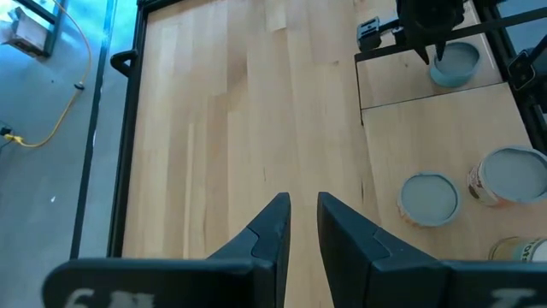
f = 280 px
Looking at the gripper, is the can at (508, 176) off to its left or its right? right
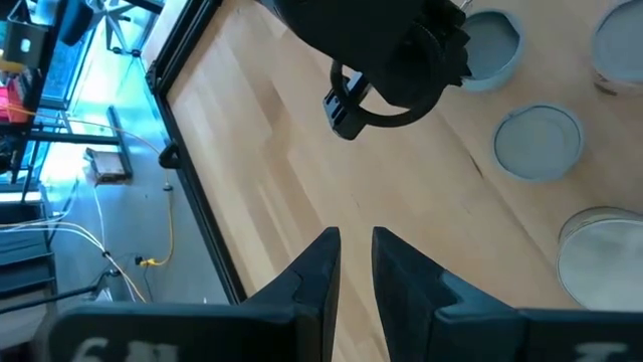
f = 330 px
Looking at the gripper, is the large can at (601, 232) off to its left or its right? right
